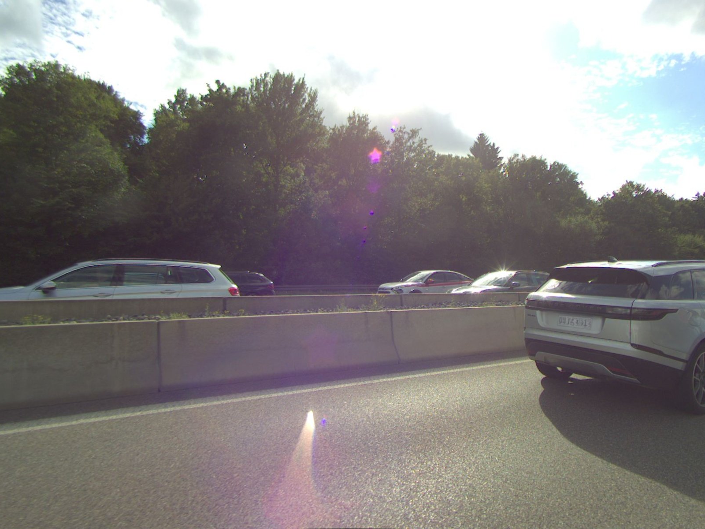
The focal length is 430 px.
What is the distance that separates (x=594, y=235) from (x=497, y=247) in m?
15.8

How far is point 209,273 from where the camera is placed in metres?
8.02

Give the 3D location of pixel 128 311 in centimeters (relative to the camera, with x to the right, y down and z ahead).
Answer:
(-325, 66, 628)

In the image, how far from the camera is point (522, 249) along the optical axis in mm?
53495

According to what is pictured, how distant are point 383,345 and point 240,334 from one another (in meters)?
2.28

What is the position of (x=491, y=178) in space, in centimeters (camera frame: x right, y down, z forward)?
(1777, -1052, 5542)

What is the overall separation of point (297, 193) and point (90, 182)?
16173 millimetres

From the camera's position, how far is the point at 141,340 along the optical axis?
5.24m

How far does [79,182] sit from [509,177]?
43.7 metres

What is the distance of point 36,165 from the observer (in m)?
28.7

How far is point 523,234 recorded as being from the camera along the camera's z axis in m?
52.5

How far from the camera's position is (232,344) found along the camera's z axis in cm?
576

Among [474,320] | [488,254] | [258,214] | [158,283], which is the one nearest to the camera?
[474,320]

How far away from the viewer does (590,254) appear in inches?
2249

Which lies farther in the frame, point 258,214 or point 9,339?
point 258,214

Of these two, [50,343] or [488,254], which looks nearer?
[50,343]

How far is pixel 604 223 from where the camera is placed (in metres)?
60.1

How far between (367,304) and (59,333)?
169 inches

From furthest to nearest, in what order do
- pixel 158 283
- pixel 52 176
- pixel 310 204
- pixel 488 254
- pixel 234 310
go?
pixel 488 254, pixel 310 204, pixel 52 176, pixel 158 283, pixel 234 310

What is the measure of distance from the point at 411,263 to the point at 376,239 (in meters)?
4.24

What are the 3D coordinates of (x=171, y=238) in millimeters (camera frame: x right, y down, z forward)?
(-12892, -1774, 31039)

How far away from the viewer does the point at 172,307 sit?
6514 millimetres

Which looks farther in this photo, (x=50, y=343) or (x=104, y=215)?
(x=104, y=215)
